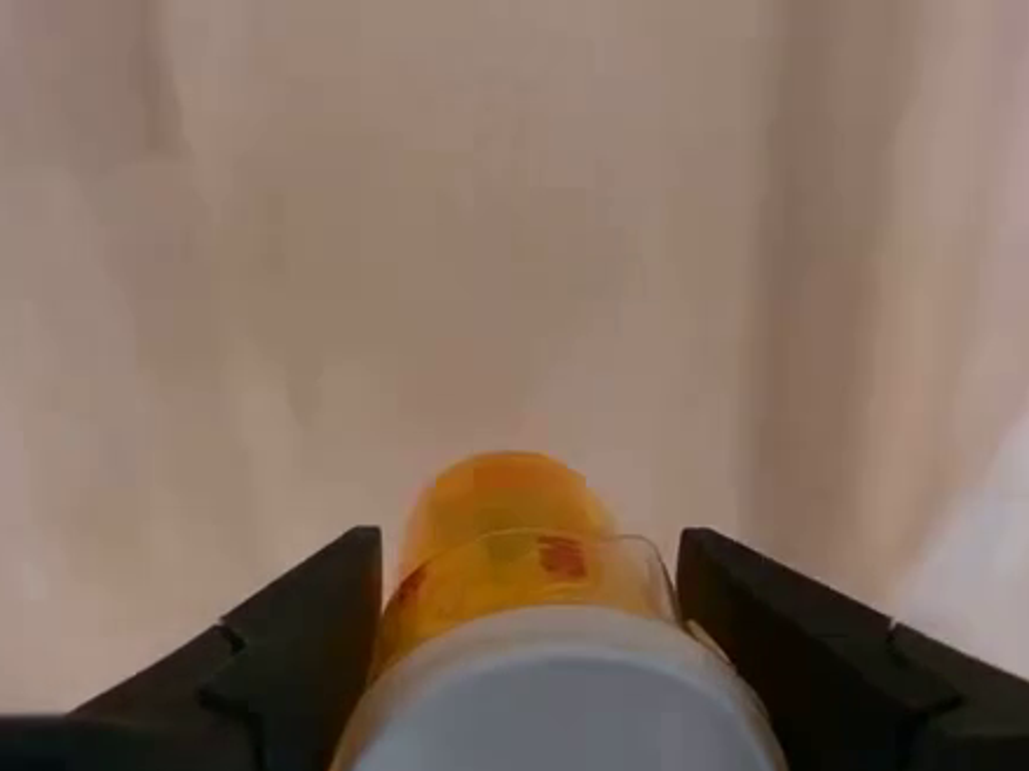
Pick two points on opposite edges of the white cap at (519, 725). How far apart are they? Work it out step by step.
Physical size ≈ 3.9 cm
Opposite edges: (350, 725), (767, 725)
Size in the image = 767 − 350 = 417 px
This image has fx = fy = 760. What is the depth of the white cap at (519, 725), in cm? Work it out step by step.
Depth = focal length × physical size / size in the image = 760 × 3.9 / 417 = 7.1 cm
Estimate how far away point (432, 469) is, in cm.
17.2
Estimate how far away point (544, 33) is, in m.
0.14
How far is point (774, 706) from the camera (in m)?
0.08
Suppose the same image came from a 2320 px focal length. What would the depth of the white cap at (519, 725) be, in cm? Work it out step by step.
Depth = focal length × physical size / size in the image = 2320 × 3.9 / 417 = 21.7 cm
